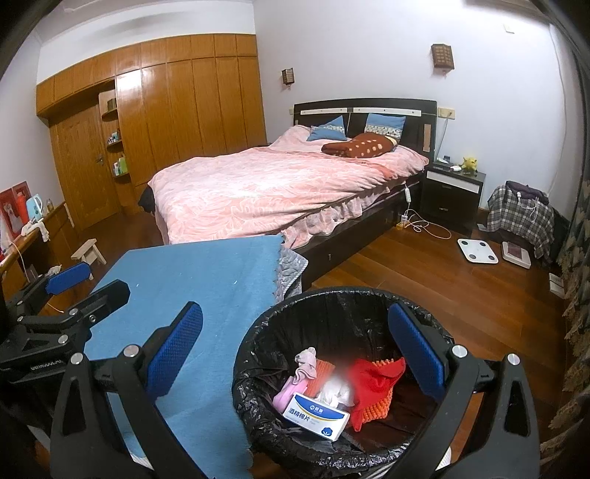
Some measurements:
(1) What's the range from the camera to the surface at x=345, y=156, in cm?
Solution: It's roughly 156.0 centimeters from the lens.
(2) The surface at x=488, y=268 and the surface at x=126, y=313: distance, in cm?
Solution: My estimate is 179.0 centimeters.
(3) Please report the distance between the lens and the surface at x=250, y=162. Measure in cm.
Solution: Somewhere near 163.0 centimeters.
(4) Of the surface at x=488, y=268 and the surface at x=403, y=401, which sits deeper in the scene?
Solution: The surface at x=488, y=268 is farther.
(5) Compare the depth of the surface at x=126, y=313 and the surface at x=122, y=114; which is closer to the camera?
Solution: Closer: the surface at x=126, y=313
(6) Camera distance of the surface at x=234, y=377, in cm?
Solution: I'd say 26.5 centimeters.
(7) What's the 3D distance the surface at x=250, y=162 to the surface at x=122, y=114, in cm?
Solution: My estimate is 224.3 centimeters.
